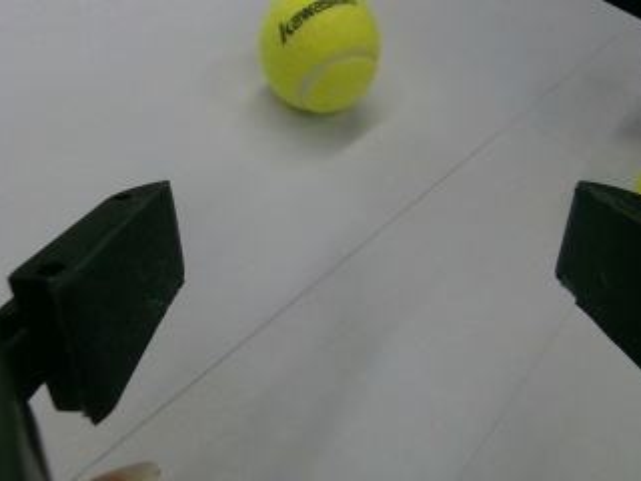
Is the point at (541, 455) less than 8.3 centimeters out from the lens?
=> nope
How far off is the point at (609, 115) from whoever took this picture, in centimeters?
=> About 30 centimeters.
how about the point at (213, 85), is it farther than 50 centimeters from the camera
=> nope
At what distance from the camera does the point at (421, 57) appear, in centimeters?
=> Close to 31 centimeters.
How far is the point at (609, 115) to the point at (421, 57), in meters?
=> Best guess: 0.14 meters.
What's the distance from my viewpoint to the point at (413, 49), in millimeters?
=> Roughly 313 millimeters.
